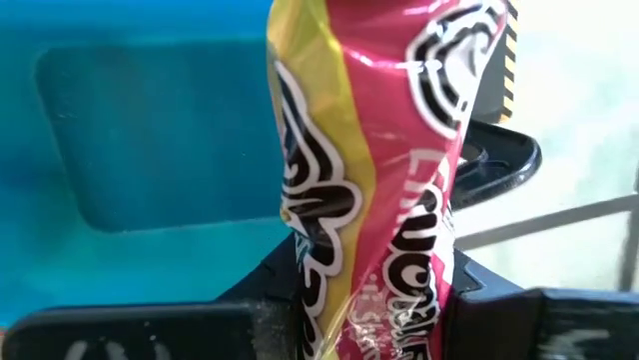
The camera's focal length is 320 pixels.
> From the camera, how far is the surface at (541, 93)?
1.122 meters
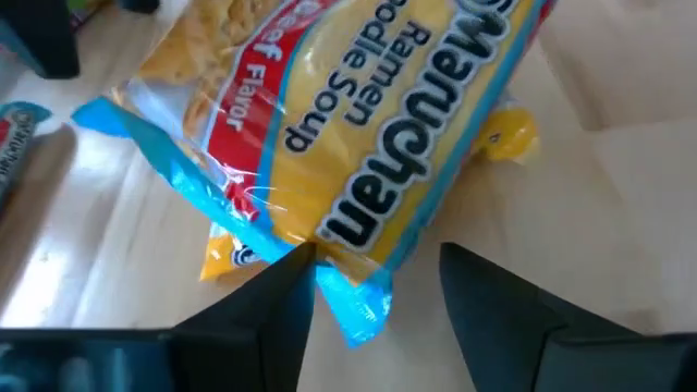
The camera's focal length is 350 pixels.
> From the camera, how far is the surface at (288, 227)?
0.096 meters
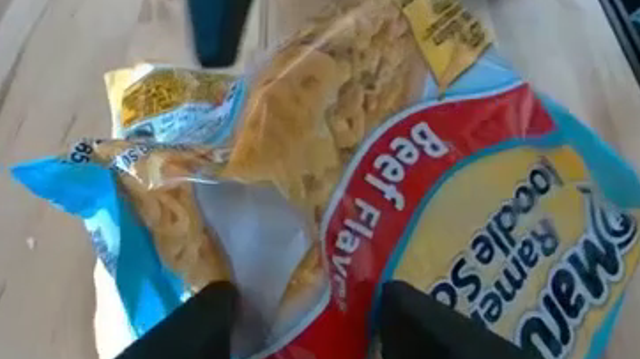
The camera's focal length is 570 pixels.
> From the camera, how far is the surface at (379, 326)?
0.105 meters
